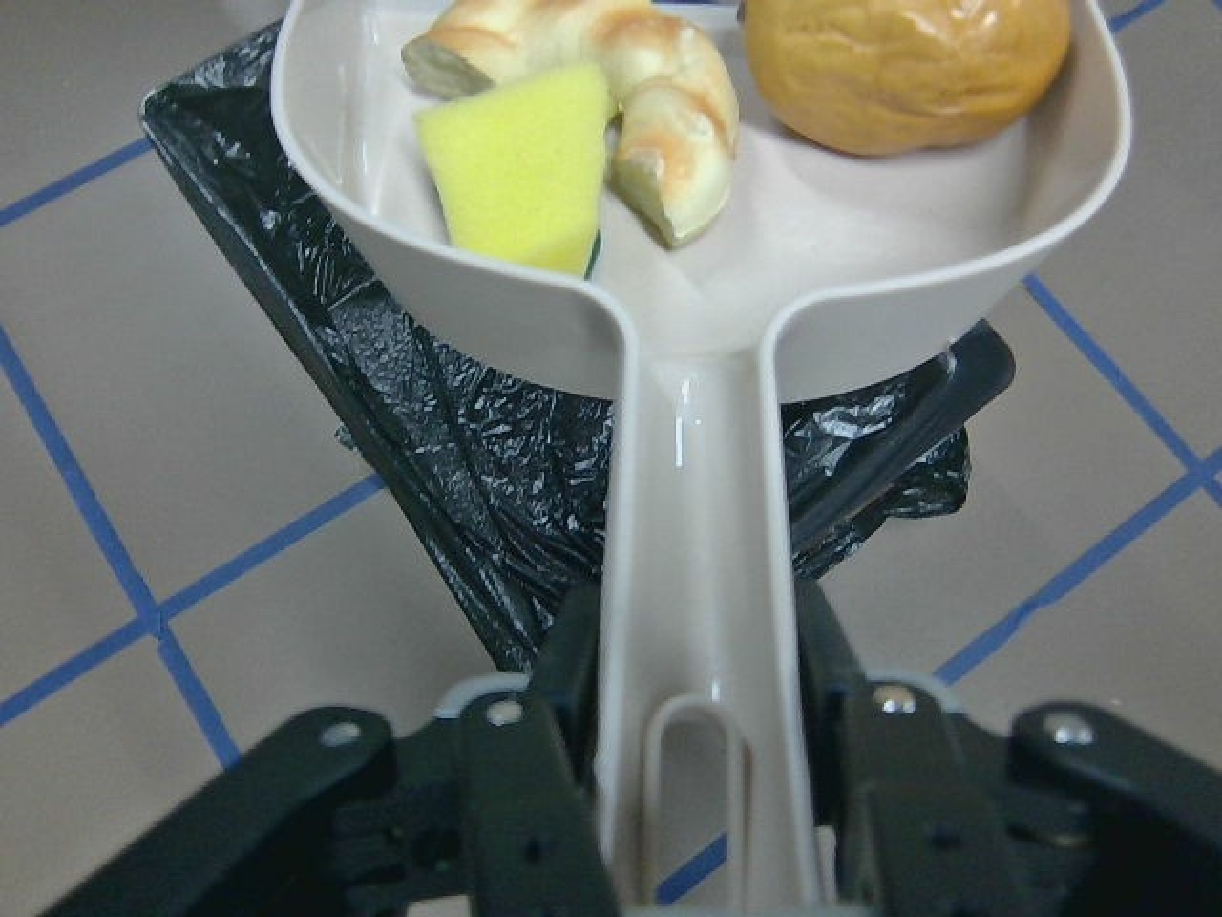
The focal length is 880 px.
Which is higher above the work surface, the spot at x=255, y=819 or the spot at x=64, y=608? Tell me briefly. The spot at x=255, y=819 is higher.
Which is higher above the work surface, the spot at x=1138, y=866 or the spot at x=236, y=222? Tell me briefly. It's the spot at x=1138, y=866.
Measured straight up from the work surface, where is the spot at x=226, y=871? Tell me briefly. It's 342 mm up.
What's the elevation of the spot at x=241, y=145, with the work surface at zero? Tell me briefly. Its height is 130 mm.
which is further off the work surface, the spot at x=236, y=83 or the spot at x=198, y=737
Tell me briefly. It's the spot at x=236, y=83.
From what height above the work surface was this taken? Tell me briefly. The camera is at 435 mm.
